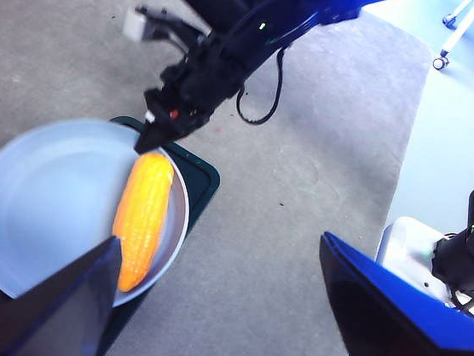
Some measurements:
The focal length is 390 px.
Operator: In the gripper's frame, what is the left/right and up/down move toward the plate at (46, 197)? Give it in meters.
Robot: left 0.186 / down 0.118
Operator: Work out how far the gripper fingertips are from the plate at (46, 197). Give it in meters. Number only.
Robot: 0.342
